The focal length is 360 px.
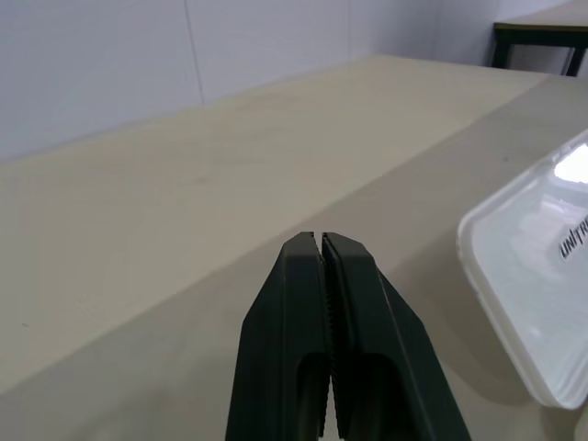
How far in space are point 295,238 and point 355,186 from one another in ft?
0.88

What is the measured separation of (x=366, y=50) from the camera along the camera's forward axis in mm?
802

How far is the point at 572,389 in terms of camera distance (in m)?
0.14

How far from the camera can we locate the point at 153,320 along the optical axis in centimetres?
21.3

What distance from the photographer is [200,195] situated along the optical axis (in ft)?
1.16

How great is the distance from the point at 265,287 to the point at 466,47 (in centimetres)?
113.2

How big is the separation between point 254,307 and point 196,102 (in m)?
0.59

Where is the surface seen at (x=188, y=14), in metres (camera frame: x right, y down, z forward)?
(-0.157, -0.312, 0.532)

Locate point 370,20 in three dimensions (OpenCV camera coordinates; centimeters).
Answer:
(16.6, -44.1, 77.8)

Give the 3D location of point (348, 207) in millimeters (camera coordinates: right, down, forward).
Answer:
(47, -14, 316)

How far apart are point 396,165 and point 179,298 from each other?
26.1 centimetres

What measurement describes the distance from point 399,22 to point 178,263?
81.6cm

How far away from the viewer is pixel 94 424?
6.21 inches

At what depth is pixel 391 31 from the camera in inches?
32.30

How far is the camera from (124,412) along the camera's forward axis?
0.527 feet

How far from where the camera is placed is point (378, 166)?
384mm

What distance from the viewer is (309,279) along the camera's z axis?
0.235ft

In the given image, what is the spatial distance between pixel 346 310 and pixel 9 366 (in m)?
0.21
